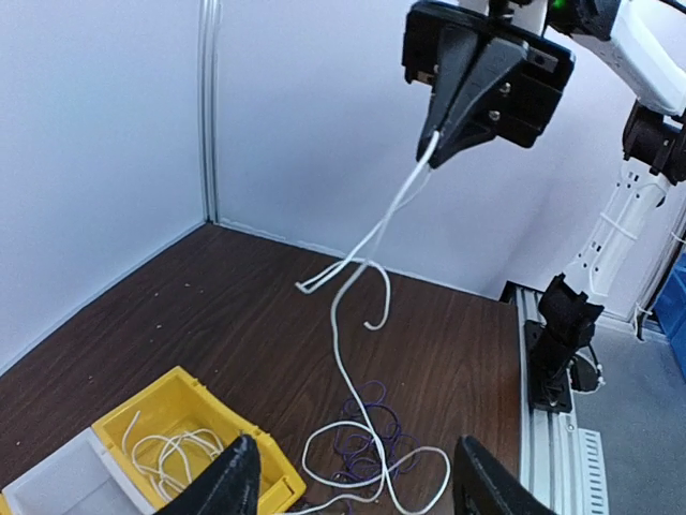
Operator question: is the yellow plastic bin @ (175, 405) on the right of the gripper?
No.
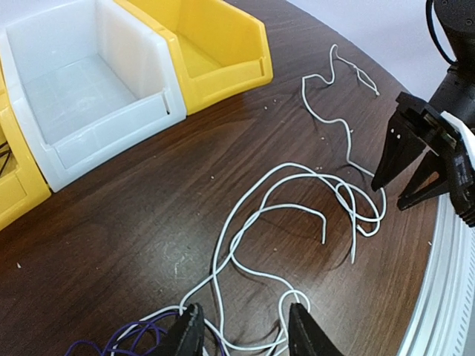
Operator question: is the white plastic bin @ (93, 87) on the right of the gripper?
No.
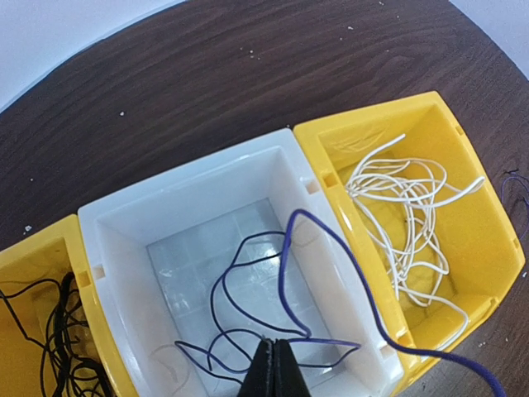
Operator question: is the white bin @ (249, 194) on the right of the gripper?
No.
